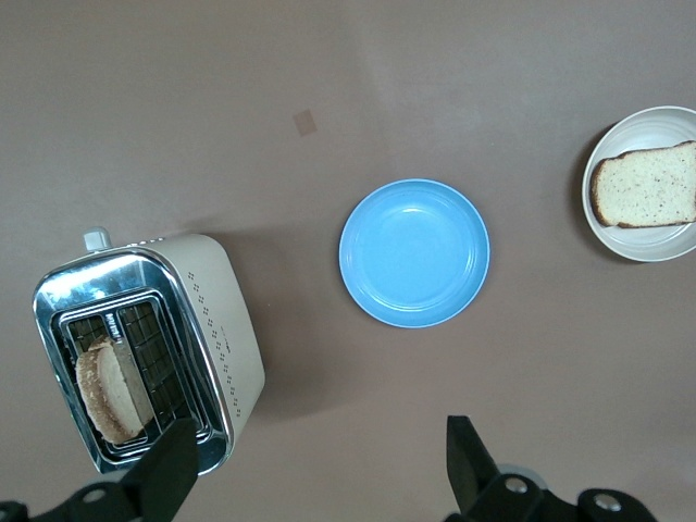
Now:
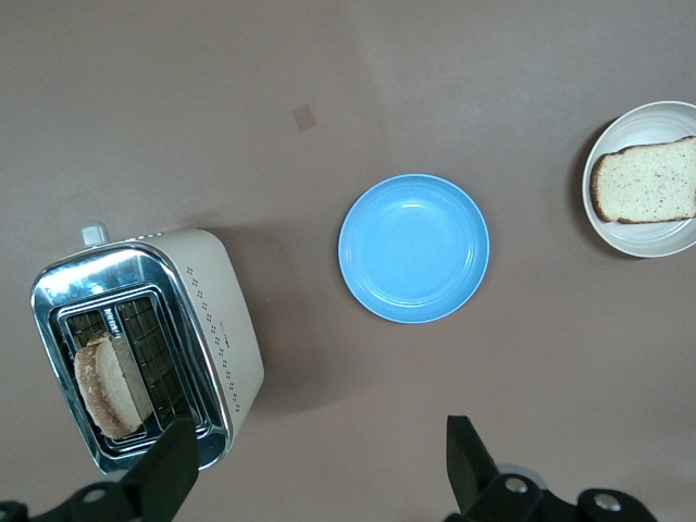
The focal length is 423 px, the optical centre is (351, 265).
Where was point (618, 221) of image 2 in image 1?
[618, 225]
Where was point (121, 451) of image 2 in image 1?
[122, 456]
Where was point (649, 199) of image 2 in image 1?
[649, 204]
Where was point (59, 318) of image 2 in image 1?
[61, 323]
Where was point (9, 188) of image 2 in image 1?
[12, 194]
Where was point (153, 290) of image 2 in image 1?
[155, 295]
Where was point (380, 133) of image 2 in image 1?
[380, 138]
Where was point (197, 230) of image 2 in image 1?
[198, 235]
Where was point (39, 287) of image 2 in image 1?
[41, 292]
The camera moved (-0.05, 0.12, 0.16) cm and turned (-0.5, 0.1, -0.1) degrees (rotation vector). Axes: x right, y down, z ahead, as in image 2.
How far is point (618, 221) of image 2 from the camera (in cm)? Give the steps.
Same point in image 1: (618, 225)
Lens distortion: small
Without the rotation = (618, 225) rotated by (0.5, -0.1, 0.1) degrees = (617, 222)
Disparity in x = 617 - 618 = -1 px, too small to triangulate
Estimated depth ~ 55.9 cm
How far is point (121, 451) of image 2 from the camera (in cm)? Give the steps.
Same point in image 1: (122, 456)
Lens distortion: small
Without the rotation = (122, 456) rotated by (0.5, -0.1, 0.1) degrees = (122, 451)
Disparity in x = 122 - 121 = 1 px, too small to triangulate
Estimated depth ~ 43.3 cm
